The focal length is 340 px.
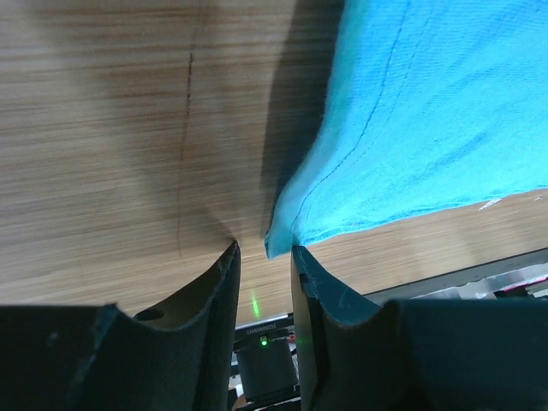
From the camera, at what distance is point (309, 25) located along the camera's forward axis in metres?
0.06

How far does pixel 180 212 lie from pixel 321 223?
0.06 metres

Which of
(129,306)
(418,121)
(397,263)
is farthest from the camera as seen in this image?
(397,263)

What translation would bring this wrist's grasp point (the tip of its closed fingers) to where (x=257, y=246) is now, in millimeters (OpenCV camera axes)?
(-5, 0, 6)

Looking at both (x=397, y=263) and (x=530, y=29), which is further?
(x=397, y=263)

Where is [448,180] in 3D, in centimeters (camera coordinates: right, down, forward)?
(7.1, -1.1, 13.6)

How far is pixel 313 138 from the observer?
93mm

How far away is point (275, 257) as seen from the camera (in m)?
0.18

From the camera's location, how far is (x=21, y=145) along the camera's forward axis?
0.225ft

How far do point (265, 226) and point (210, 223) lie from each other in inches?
1.02

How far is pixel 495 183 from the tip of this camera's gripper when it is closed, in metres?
0.11

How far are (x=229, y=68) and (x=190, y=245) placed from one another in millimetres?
86

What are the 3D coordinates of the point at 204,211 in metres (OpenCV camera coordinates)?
(-0.024, 0.002, 0.114)

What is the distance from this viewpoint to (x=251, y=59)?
0.07 meters

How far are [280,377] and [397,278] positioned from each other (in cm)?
16.3

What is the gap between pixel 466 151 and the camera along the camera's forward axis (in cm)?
11.6

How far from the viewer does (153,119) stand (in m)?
0.07

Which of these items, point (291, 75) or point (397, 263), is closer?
point (291, 75)

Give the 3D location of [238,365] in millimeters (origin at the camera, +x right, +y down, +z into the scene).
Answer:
(-41, 177, 376)

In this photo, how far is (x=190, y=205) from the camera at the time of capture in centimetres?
10.8

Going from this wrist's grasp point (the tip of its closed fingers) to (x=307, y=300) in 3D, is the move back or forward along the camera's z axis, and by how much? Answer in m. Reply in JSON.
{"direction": "back", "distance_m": 0.065}

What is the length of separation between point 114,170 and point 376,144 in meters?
0.07

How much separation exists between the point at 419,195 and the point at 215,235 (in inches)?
3.45

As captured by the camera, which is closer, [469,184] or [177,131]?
[177,131]

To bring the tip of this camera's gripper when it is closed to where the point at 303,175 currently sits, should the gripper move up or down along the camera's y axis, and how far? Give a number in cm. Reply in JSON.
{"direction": "up", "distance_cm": 2.8}

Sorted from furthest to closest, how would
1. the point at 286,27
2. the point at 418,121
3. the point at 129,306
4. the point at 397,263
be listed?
the point at 397,263, the point at 129,306, the point at 418,121, the point at 286,27

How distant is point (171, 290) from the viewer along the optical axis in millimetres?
184
